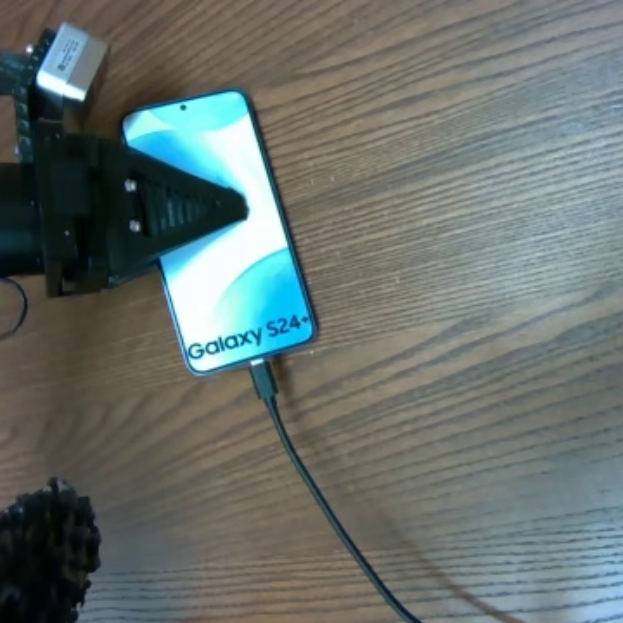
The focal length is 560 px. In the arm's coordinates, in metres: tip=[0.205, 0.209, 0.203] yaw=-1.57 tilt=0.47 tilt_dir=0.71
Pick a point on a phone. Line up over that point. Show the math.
Phone: at (234, 284)
Going straight down, the gripper lands at: (508, 346)
Error right in the picture ~ -0.153 m
Error up in the picture ~ 0.031 m
Picture right, in the arm's axes = (cos(yaw), sin(yaw)) = (cos(-1.57), sin(-1.57)) = (0.001, -1.000)
Picture up, in the arm's axes = (-sin(yaw), cos(yaw)) = (1.000, 0.001)
Move = error right * picture right + error up * picture up = -0.153 * (0.001, -1.000) + 0.031 * (1.000, 0.001) = (0.031, 0.153) m
Target = tip + move = (0.205, 0.209) + (0.031, 0.153) = (0.236, 0.362) m
Distance to move = sqrt(0.031**2 + 0.153**2) = 0.156 m
Already lined up (within 0.02 m)? 0.156 >= 0.02, so no
